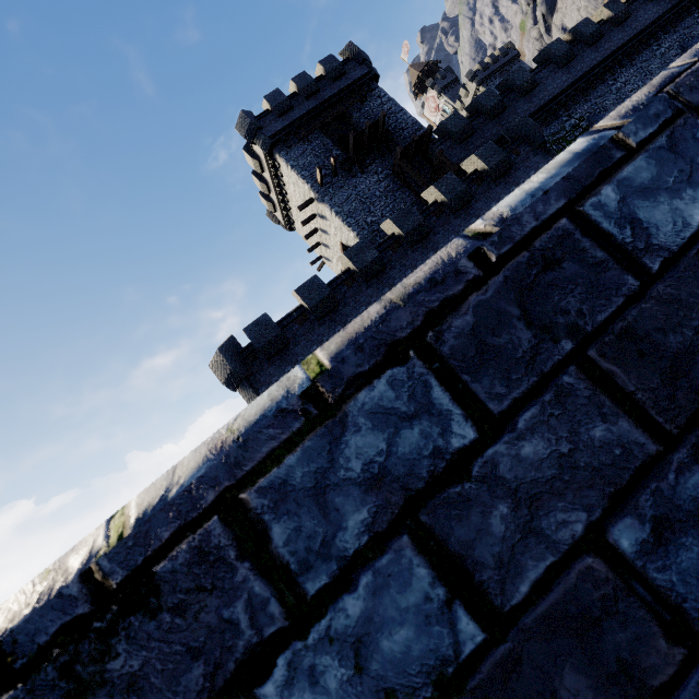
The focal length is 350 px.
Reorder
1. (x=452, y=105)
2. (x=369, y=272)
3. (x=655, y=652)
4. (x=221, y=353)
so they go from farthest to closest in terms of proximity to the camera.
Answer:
(x=452, y=105) → (x=369, y=272) → (x=221, y=353) → (x=655, y=652)

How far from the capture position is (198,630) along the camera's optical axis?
469mm

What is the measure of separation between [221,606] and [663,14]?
138 feet

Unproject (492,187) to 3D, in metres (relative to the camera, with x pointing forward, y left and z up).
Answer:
(18.50, -7.54, 8.59)

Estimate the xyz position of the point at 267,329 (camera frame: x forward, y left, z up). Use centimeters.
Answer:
(1597, 377, 92)

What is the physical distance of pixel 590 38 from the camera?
24312mm

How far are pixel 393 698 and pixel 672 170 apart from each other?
98 cm

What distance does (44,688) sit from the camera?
17.8 inches

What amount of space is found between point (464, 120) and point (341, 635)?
27.6 metres

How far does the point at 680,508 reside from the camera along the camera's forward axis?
1.67 ft

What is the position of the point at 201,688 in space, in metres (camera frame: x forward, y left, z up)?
(0.45, 0.19, -0.44)

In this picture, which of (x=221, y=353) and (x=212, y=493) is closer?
(x=212, y=493)

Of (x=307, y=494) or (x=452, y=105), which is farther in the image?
(x=452, y=105)

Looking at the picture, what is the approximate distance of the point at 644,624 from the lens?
1.55ft

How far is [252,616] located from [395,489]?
0.84ft

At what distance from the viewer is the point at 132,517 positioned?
52cm

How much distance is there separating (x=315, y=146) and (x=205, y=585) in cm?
2901

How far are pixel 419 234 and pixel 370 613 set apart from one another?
18329 mm

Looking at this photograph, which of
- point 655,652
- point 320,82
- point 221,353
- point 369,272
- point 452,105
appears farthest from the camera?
point 452,105

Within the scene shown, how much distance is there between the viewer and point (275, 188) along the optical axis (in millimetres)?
29156

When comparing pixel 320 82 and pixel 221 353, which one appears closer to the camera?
pixel 221 353

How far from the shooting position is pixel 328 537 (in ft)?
1.63

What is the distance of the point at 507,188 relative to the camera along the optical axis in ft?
60.6
